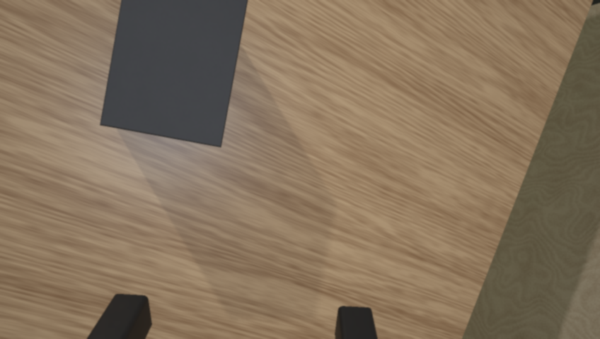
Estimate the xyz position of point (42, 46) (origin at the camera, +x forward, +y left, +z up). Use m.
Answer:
(0.163, 0.112, 0.054)

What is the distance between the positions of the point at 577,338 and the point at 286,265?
0.42 m

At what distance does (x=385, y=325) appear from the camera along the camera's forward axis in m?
0.24

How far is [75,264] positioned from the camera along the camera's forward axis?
17.5cm

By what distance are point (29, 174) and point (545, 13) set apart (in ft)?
1.06

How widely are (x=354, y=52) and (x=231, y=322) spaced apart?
0.17 metres

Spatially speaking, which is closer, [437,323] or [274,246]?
[274,246]

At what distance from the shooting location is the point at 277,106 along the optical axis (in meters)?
0.20

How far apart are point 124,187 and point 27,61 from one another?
6.8 cm

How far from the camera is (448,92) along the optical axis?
23.8 centimetres

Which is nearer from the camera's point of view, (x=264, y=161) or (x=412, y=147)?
(x=264, y=161)

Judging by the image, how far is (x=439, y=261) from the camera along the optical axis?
248mm

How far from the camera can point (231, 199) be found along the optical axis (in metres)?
0.20

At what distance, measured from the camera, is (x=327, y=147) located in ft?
0.70

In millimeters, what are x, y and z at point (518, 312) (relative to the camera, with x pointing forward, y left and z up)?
(507, -297, -194)

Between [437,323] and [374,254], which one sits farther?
[437,323]

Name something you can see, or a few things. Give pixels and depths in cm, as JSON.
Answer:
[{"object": "block", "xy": [174, 68], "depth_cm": 14.1}]

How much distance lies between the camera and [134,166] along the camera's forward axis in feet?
0.59
